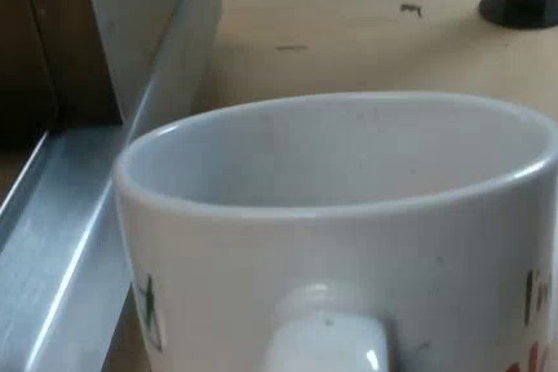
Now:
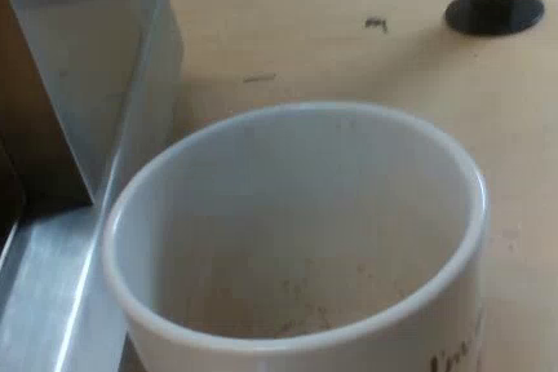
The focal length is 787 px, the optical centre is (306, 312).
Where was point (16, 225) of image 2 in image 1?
[47, 133]
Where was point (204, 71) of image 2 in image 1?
[239, 38]
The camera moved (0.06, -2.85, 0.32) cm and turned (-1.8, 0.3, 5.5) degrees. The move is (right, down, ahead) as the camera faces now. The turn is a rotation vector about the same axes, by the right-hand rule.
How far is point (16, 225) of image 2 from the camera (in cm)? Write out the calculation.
In image 1: (47, 133)
Lens distortion: small
With the camera's turn undone = (47, 133) rotated by (1.8, -0.3, -5.5) degrees = (23, 133)
Shift in y = 133 - 225 = -92 px
Pixels from centre = 133 - 312 = -179 px
Depth = (focal length * move down - pixels from centre * move ahead) / shift = (787 * (-2.85) - (-179) * 0.32) / (-92) = (-2242.95 - (-57.28)) / (-92) = -2185.67 / (-92) = 23.8 cm
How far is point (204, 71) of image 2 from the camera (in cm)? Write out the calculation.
In image 1: (239, 38)
Lens distortion: small
With the camera's turn undone = (239, 38) rotated by (1.8, -0.3, -5.5) degrees = (207, 18)
Shift in y = 18 - 71 = -53 px
Pixels from centre = 18 - 312 = -294 px
Depth = (focal length * move down - pixels from centre * move ahead) / shift = (787 * (-2.85) - (-294) * 0.32) / (-53) = (-2242.95 - (-94.08)) / (-53) = -2148.87 / (-53) = 40.5 cm
